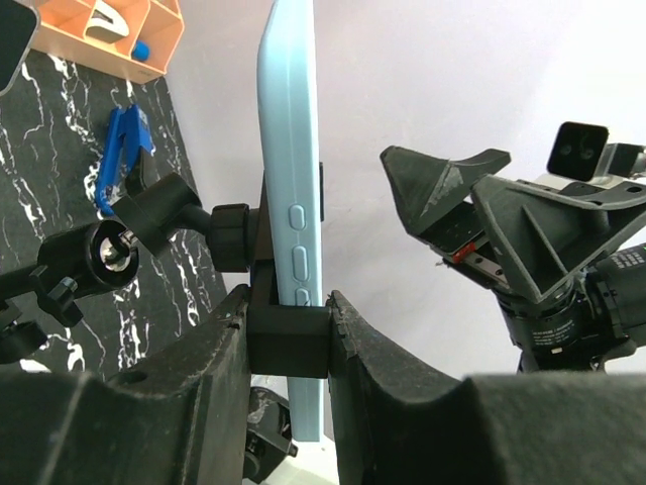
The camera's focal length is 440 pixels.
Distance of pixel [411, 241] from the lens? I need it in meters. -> 0.676 meters or so.
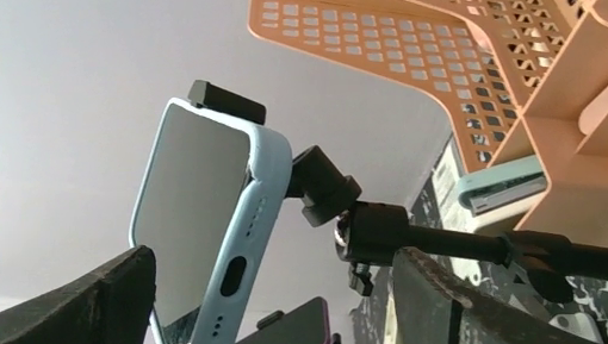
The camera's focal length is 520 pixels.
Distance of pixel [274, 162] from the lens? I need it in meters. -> 0.128 meters or so.
